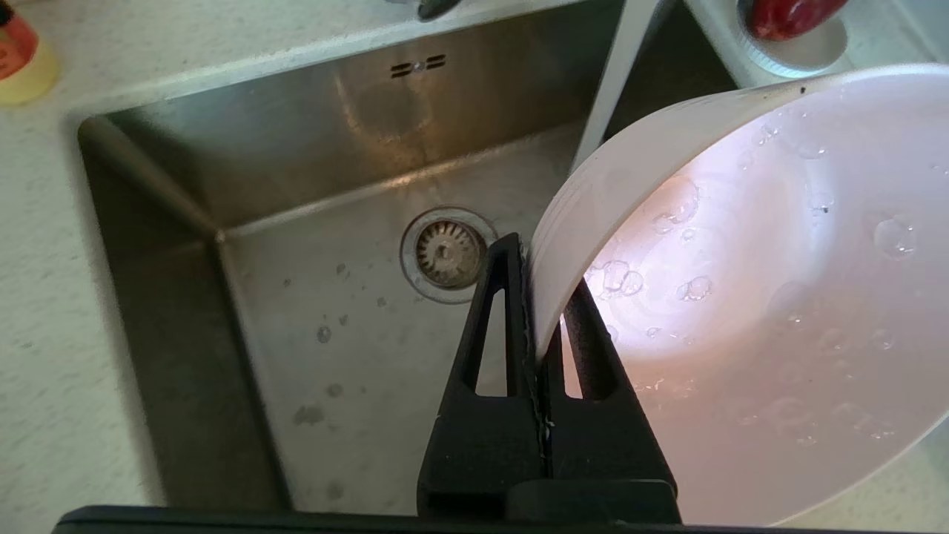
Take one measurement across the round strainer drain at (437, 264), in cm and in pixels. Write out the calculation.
Real size ≈ 11.7 cm
Opposite edges: (425, 296), (461, 208)
Size in the image = sqrt((461 - 425)^2 + (296 - 208)^2) = 95 px
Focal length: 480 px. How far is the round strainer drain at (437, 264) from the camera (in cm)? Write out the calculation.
Distance = focal length * real size / size in the image = 480 * 11.7 / 95 = 59.1 cm
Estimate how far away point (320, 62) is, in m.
0.387
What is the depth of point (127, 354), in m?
0.302
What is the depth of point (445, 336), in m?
0.538
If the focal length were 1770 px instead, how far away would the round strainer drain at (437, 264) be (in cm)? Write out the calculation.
Distance = focal length * real size / size in the image = 1770 * 11.7 / 95 = 218.0 cm
